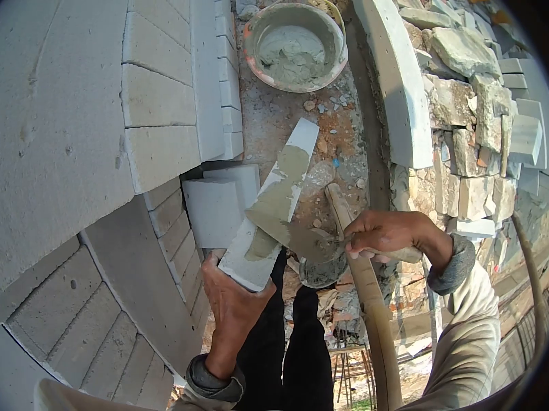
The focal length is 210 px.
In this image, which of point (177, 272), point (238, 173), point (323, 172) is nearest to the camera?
point (177, 272)

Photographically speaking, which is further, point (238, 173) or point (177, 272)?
point (238, 173)

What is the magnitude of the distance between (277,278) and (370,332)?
42.8 cm

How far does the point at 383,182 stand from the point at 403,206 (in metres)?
0.114

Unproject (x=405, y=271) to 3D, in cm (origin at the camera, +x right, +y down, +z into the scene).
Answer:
(81.2, 39.1, 106.9)

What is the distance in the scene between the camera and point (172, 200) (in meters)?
0.542

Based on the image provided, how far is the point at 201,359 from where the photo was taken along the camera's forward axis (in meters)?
0.268

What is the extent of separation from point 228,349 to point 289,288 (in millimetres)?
827

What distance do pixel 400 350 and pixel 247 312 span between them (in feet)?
5.832

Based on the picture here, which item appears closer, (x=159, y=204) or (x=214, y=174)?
(x=159, y=204)

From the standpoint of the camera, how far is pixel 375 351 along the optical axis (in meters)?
0.351

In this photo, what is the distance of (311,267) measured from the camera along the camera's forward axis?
0.831 m

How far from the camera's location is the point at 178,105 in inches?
10.37

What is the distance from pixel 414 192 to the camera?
0.848m

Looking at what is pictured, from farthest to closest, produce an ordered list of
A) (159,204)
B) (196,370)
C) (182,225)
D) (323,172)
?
(323,172)
(182,225)
(159,204)
(196,370)

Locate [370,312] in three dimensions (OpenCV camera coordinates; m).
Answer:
(0.235, 0.249, 0.420)

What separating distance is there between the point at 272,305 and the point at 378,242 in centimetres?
46.7

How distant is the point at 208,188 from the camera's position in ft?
2.247

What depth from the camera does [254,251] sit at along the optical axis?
0.309 metres

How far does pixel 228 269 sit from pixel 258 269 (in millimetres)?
45

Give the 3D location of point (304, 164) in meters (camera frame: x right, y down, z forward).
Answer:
(0.074, -0.100, 0.508)

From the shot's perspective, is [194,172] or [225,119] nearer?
[225,119]

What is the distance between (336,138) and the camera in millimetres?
787
